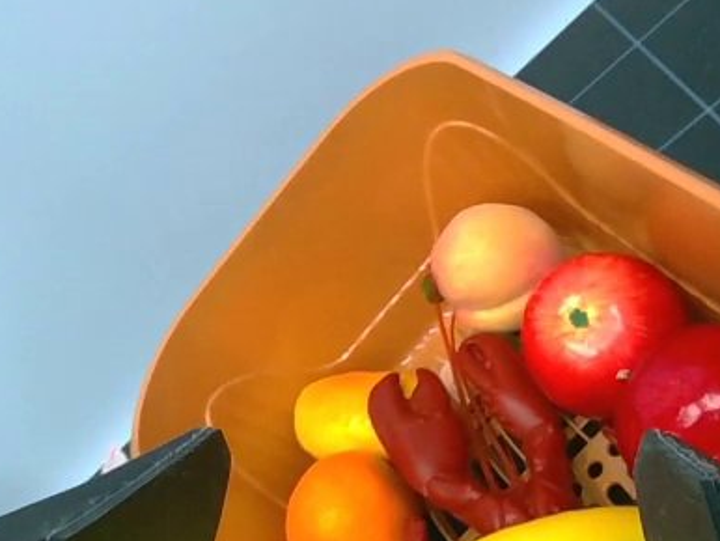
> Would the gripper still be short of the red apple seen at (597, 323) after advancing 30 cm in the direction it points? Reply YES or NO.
NO
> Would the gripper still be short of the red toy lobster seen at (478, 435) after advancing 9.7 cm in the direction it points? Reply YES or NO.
YES
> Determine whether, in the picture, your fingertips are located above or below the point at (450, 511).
In the picture, the fingertips are above the point at (450, 511).
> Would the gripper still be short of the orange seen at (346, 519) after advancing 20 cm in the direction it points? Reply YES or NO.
NO
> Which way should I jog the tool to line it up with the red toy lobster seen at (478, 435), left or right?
For the red toy lobster seen at (478, 435), it's right.
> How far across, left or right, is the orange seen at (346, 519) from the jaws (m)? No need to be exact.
0.05 m left or so.
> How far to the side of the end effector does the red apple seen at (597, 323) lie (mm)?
For the red apple seen at (597, 323): 70 mm right.
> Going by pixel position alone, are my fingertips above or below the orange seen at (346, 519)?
The fingertips appear above the orange seen at (346, 519) in the photo.
